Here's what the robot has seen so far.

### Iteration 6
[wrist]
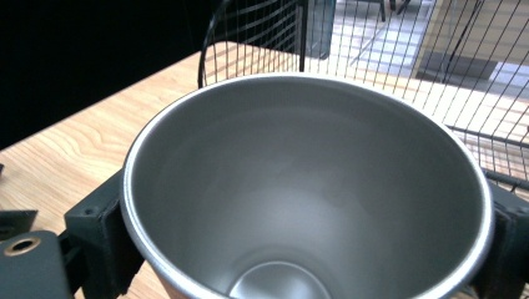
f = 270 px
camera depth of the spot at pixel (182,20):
128.3 cm
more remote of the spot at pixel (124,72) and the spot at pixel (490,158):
the spot at pixel (124,72)

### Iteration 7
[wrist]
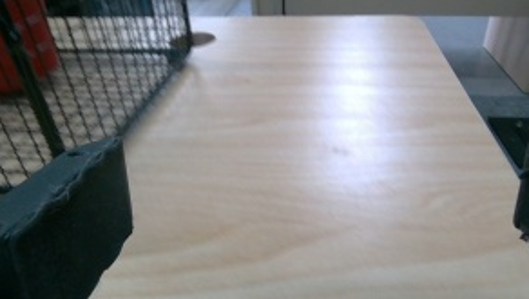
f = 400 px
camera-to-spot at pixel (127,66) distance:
36.3 cm
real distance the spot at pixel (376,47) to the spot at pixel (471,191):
21.0 cm
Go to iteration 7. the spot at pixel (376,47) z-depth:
37.2 cm
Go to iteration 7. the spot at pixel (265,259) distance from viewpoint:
17.7 cm
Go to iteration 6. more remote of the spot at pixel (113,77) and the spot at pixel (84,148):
the spot at pixel (113,77)
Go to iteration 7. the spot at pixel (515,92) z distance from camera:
158.3 cm
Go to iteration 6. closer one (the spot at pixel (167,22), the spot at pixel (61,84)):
the spot at pixel (61,84)
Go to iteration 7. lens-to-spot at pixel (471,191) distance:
20.1 cm
